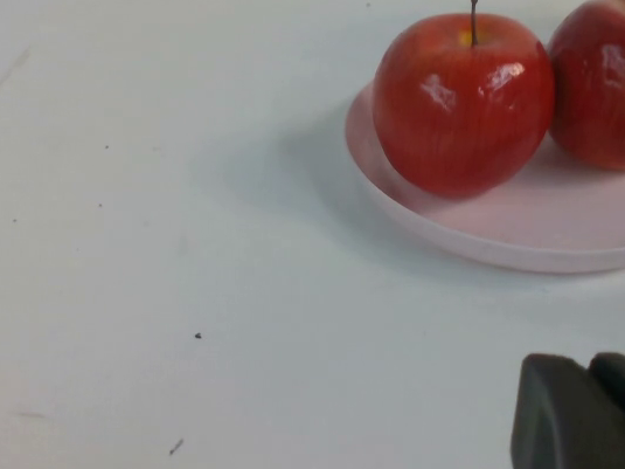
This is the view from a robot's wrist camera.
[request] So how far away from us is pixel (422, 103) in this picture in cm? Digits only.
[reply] 29.8
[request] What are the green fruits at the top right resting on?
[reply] The fruits are red, not green, and they are resting on a pale pink plate.
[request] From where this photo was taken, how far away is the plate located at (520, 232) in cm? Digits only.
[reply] 32.2
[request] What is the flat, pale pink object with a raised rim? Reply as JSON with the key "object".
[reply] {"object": "plate"}
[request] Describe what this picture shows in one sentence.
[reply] Shiny red apples sit on a pale pink plate on a scuffed white surface, with part of a dark gripper visible in the bottom right corner.
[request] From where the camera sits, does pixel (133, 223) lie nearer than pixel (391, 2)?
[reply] yes
